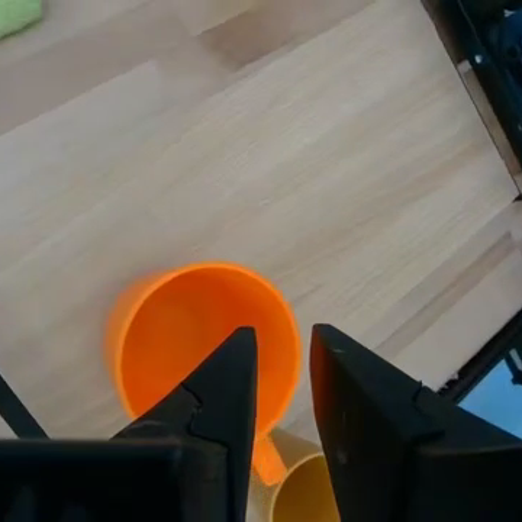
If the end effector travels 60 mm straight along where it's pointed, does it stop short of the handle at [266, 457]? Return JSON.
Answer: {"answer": true}
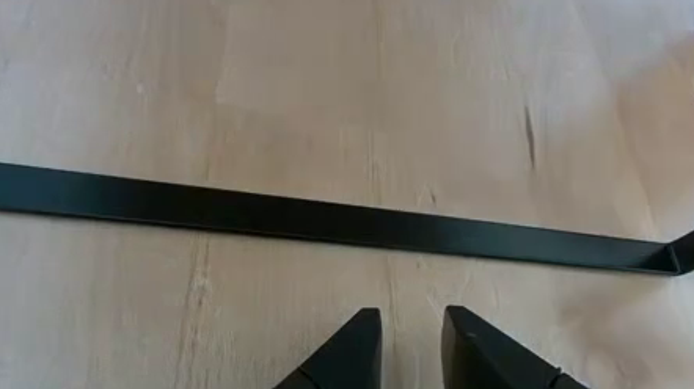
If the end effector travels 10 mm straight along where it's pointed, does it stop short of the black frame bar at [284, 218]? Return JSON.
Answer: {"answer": true}
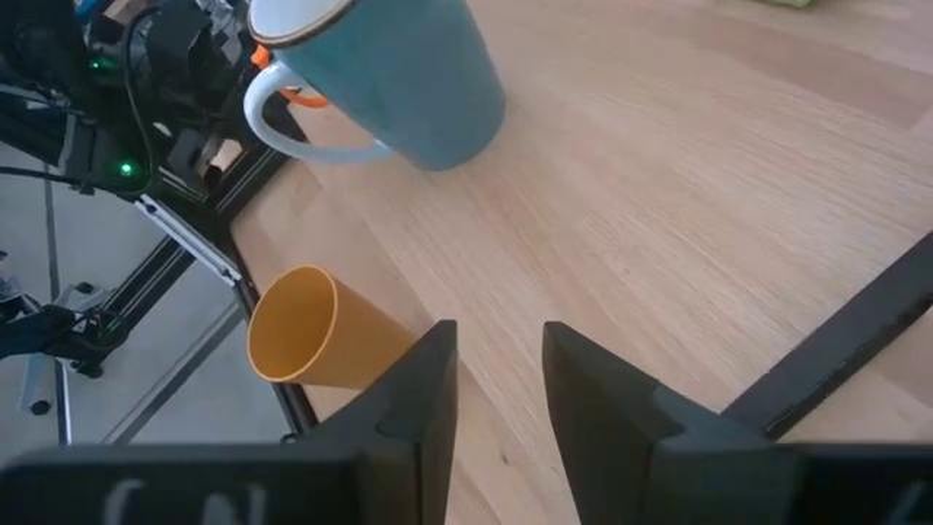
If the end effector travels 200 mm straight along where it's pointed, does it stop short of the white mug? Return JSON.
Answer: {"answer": false}
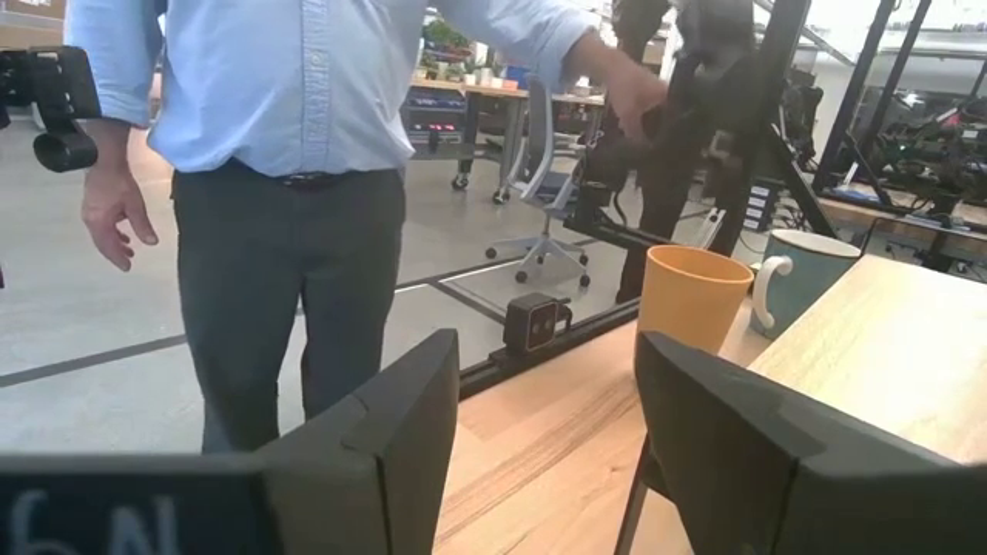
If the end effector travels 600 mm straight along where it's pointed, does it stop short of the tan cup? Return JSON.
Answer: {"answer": false}
